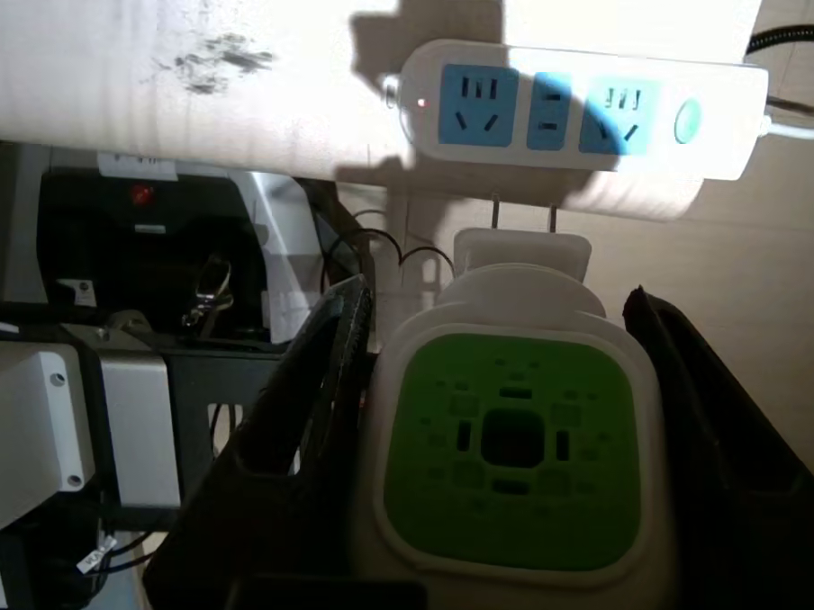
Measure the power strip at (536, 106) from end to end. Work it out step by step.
Real size ≈ 17.3 cm
Endpoints: (398, 95), (760, 126)
Size in pixels = √((760 - 398)² + (126 - 95)²) = 363 px
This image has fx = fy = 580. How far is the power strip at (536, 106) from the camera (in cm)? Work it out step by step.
Distance = focal length × real size / size in pixels = 580 × 17.3 / 363 = 27.6 cm
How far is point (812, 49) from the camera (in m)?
1.003
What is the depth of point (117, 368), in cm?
42.3
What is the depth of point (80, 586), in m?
0.483
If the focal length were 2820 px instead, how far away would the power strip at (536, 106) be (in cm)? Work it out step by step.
Distance = focal length × real size / size in pixels = 2820 × 17.3 / 363 = 134.4 cm
